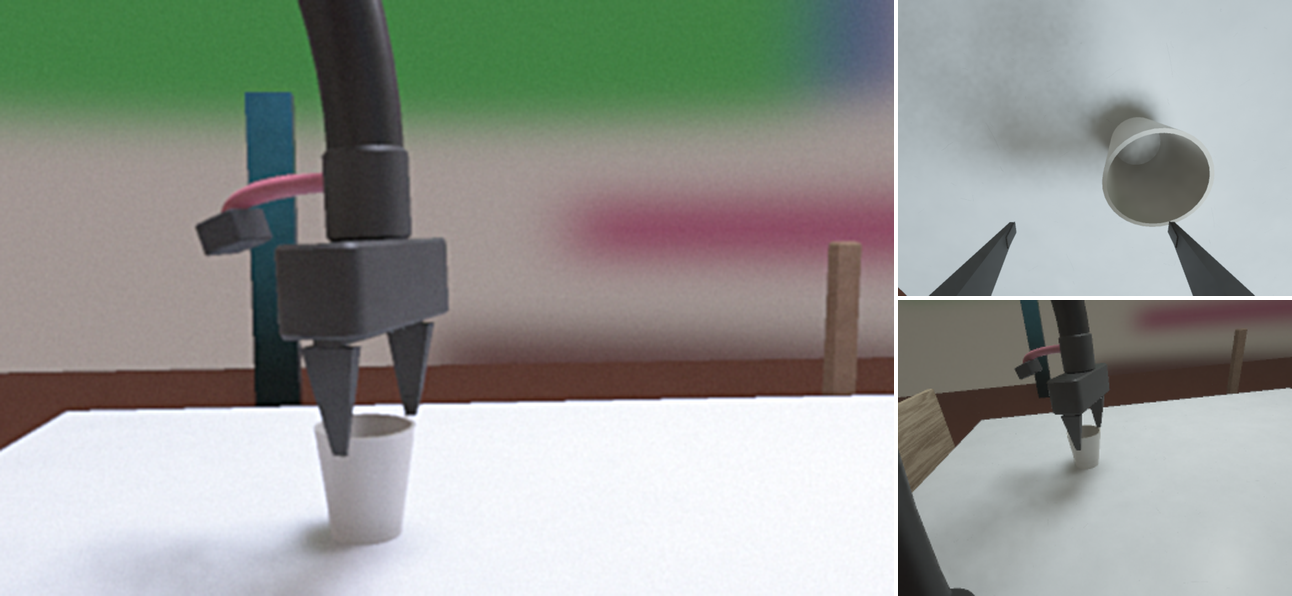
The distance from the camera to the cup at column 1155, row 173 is 20 cm.
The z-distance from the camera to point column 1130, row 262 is 28 cm.
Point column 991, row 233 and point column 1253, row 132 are 31 cm apart.
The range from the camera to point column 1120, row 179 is 19 cm.
